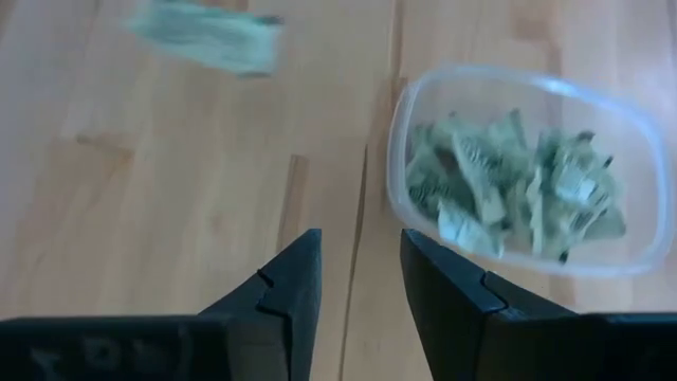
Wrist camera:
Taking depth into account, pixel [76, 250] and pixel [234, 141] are 10 centimeters apart.
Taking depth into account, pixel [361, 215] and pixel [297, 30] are 13 centimeters apart.
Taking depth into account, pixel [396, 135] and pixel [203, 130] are 11 centimeters apart.
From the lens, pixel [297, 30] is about 22 centimeters away.
